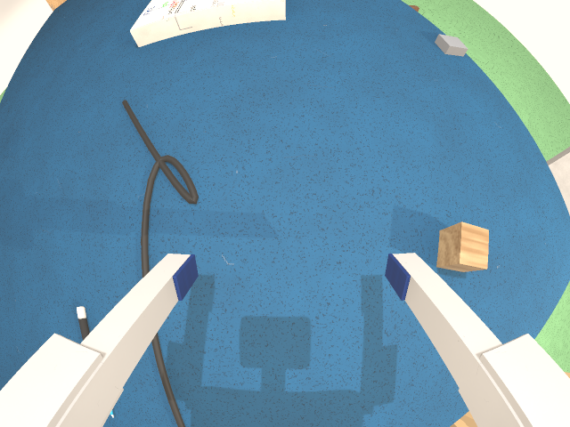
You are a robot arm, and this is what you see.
Q1. Estimate the distance that separates the block @ (451,45) and the spot at (404,92).
A1. 143 millimetres

Q2. What's the z-distance of the block @ (451,45) from the camera?
A2. 215 millimetres

Q3. How far from the camera would you say the spot at (73,191) is?
A3. 184 millimetres

Q4. Which is closer to where the photo was taken from, the cube @ (463,247) or the spot at (215,86)?
A4. The cube @ (463,247)

